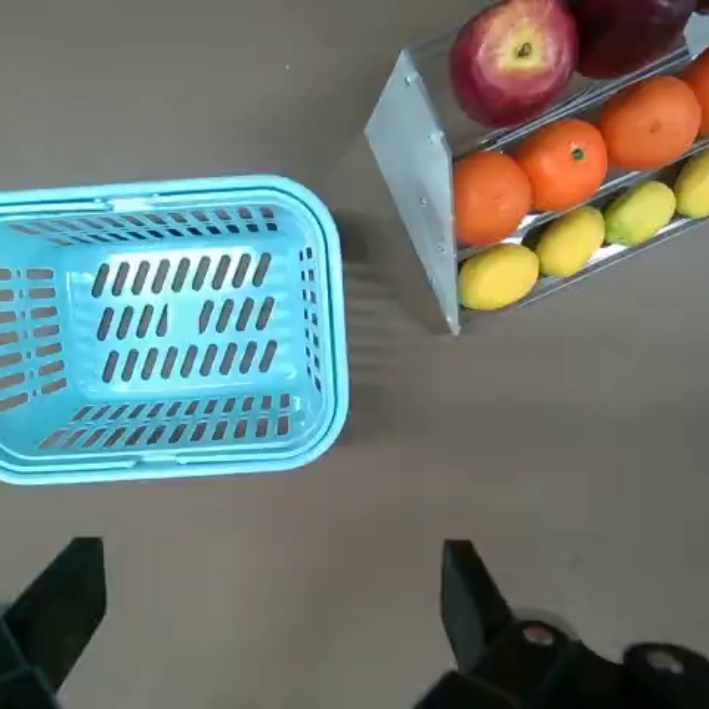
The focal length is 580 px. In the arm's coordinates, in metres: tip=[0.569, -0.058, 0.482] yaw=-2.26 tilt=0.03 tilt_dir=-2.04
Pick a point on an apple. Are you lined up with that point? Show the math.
Apple: at (513, 58)
Where the gripper would land: (295, 356)
Gap right in the image ≈ 0.138 m
Gap up in the image ≈ 0.213 m
Image right, in the arm's axes = (cos(yaw), sin(yaw)) = (cos(-2.26), sin(-2.26)) = (-0.636, -0.772)
Image up, in the arm's axes = (-sin(yaw), cos(yaw)) = (0.772, -0.636)
Move = gap right × image right + gap up × image up = 0.138 × (-0.636, -0.772) + 0.213 × (0.772, -0.636) = (0.077, -0.242) m
Target = tip + move = (0.569, -0.058) + (0.077, -0.242) = (0.646, -0.300) m
Length of the move = √(0.077² + (-0.242)²) = 0.254 m
Lined up (within 0.02 m)? 0.254 ≥ 0.02, so no
